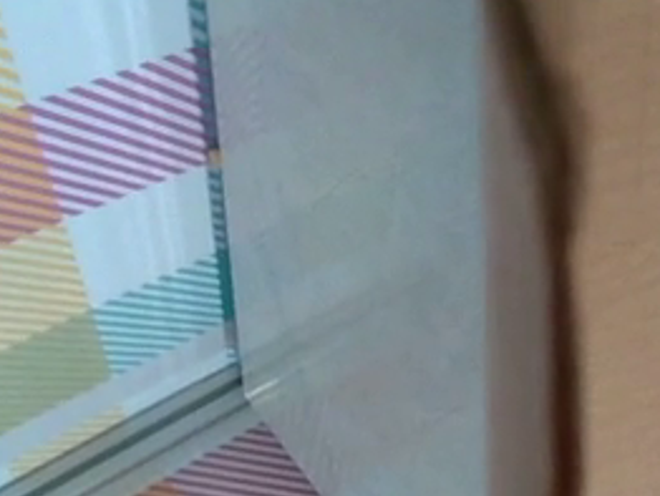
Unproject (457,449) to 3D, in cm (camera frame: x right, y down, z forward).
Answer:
(6.0, 9.4, 45.5)

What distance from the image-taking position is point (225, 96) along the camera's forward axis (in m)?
0.508

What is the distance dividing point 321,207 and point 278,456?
375mm

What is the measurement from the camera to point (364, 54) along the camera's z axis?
0.370 metres

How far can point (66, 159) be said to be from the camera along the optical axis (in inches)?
21.74

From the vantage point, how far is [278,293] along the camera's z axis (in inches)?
22.80

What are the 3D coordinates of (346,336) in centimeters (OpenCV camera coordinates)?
(0.9, 4.6, 51.7)

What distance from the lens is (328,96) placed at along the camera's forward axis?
409mm

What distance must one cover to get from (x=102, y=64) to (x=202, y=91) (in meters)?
0.063

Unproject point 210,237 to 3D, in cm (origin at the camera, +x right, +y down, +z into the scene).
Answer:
(-7.4, -0.5, 66.8)

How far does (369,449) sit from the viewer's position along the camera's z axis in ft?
1.862

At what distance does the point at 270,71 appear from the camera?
1.475 feet

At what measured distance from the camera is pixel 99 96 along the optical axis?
534 mm

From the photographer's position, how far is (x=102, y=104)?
1.765 feet
